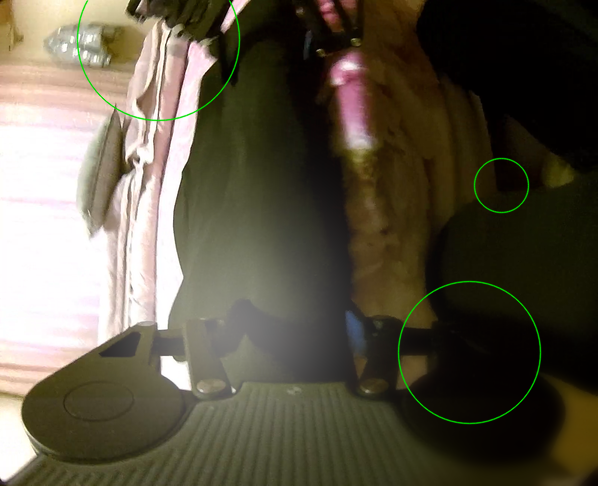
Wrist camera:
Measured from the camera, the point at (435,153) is 22.3 centimetres away.
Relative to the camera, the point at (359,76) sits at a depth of 17.3 centimetres.
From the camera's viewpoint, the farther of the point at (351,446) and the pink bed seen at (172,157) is the pink bed seen at (172,157).
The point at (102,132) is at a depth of 73.8 centimetres.
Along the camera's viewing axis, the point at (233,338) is 10.2 centimetres out.
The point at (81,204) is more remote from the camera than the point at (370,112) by 53.1 centimetres.
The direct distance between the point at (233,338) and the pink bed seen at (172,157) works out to 73.9 centimetres.
